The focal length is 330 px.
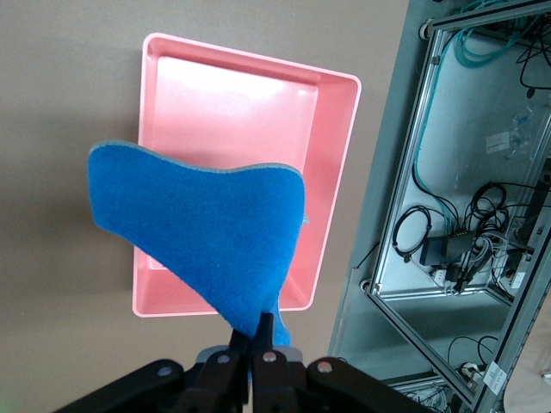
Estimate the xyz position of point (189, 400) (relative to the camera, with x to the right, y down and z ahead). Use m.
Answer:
(-0.023, 0.051, 0.088)

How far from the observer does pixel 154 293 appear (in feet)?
1.484

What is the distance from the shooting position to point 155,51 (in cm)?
36.0

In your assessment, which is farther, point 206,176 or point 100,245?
point 100,245

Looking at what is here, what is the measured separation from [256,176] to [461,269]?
1.743 m

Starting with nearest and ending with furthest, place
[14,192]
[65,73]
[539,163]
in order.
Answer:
[65,73] → [14,192] → [539,163]

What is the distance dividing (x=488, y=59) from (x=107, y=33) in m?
1.412

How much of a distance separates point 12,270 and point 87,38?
1.035 ft

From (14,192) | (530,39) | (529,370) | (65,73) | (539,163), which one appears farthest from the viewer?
(539,163)

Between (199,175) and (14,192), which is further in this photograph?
(14,192)

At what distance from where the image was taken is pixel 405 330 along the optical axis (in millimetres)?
1338

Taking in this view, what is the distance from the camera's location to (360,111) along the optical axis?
0.513 meters

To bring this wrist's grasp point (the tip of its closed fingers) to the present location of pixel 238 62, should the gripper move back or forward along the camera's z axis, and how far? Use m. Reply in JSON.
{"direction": "forward", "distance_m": 0.225}

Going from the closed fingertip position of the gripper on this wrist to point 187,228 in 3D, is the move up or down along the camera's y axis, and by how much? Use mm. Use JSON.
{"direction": "up", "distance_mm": 50}

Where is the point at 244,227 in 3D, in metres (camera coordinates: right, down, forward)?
(-0.015, 0.009, 0.156)

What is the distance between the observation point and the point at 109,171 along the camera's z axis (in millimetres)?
164

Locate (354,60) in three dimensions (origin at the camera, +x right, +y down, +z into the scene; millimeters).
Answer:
(112, -215, 483)

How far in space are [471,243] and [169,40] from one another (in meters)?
1.654

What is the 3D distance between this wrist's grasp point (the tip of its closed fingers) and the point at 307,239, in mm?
336

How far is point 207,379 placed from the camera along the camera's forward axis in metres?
0.104

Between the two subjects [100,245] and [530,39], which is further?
[530,39]

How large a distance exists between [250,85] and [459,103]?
3.932 ft

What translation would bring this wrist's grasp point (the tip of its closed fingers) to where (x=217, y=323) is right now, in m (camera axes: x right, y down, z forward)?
(-0.092, 0.138, 0.403)

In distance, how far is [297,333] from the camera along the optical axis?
2.053ft

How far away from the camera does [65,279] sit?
0.465m

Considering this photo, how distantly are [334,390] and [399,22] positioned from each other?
0.528 m

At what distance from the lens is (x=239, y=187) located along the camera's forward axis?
161mm
